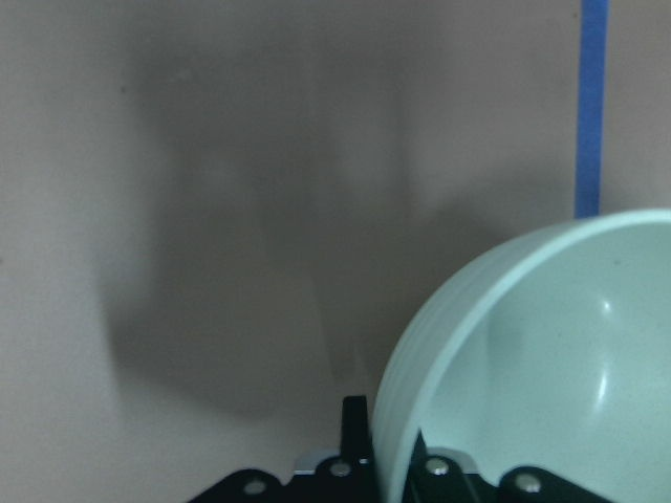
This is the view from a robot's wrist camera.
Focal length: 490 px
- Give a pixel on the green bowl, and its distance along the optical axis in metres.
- (x=545, y=367), 0.166 m
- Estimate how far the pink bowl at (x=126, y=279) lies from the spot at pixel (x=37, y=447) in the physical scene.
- not found
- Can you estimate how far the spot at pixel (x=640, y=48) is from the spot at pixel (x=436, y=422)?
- ~0.145 m
